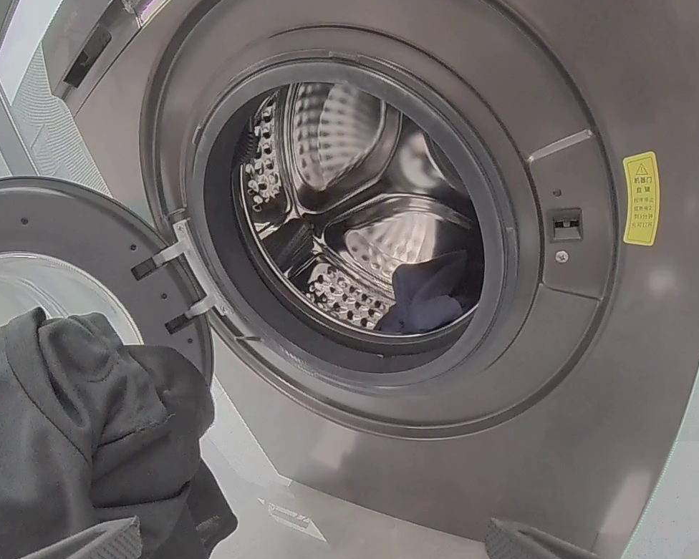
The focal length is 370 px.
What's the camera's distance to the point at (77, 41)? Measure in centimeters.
30.2cm from the camera.
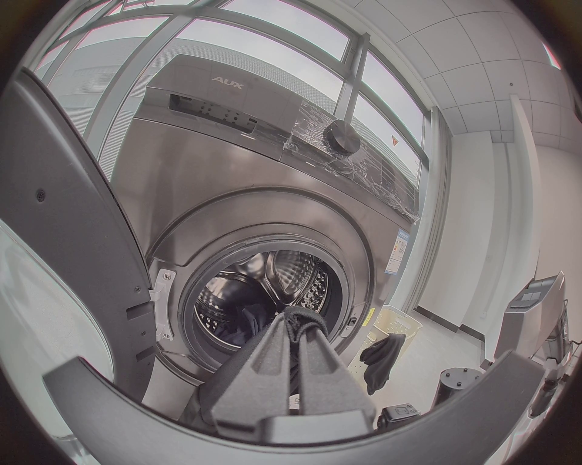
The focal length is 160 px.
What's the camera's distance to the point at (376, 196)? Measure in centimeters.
26.5cm from the camera.
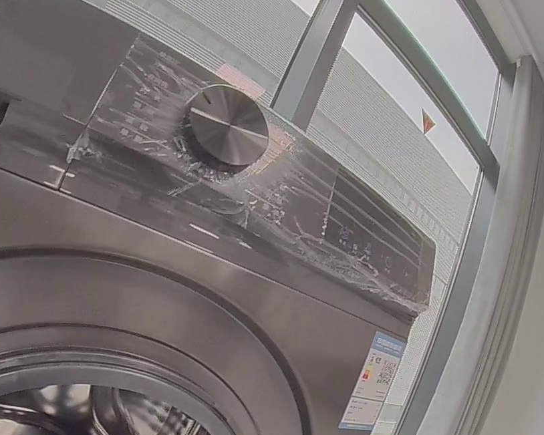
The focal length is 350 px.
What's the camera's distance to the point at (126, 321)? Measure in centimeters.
21.6cm from the camera.
